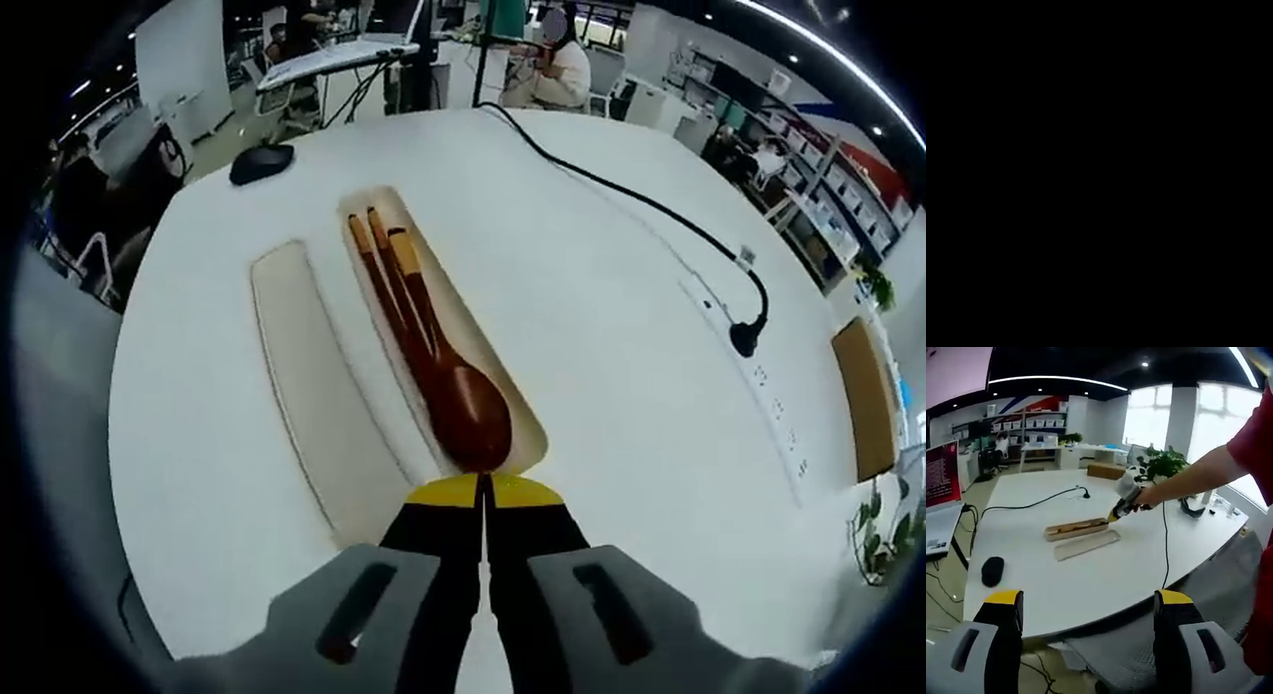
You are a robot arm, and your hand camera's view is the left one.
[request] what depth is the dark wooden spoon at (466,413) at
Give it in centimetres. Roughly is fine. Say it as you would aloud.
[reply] Fifteen centimetres.
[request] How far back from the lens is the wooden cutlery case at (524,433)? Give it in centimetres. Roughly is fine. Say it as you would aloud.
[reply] Seventeen centimetres.
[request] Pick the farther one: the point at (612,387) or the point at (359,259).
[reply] The point at (359,259).
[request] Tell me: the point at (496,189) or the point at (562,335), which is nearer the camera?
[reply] The point at (562,335).
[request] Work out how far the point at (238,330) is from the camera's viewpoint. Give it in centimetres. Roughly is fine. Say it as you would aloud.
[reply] Seventeen centimetres.
